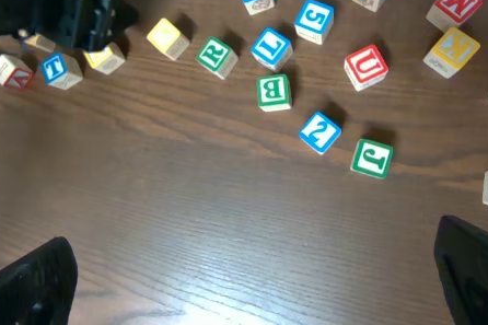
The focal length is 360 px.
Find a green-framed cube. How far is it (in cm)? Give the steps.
Position in the image: (371, 161)
Edge pixels: (355, 153), (390, 164)
Size in pixels = √((390 − 355)² + (164 − 153)²) = 37 px
Real size ≈ 3.1 cm
Depth = focal length × real size ÷ size in pixels = 360 × 3.1 ÷ 37 = 30.2 cm
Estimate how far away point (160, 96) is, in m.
0.410
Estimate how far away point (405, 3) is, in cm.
35.9
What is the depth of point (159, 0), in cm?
42.7
